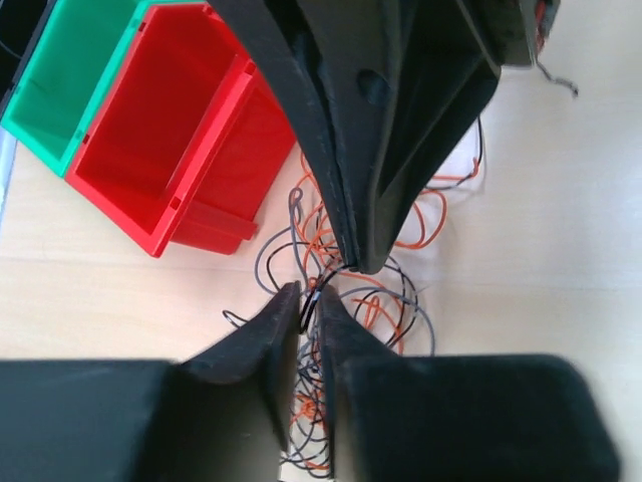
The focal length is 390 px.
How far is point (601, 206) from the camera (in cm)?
20.5
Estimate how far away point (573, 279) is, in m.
0.205
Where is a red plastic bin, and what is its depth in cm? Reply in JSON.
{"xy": [188, 143], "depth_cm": 34.0}
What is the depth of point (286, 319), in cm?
10.4
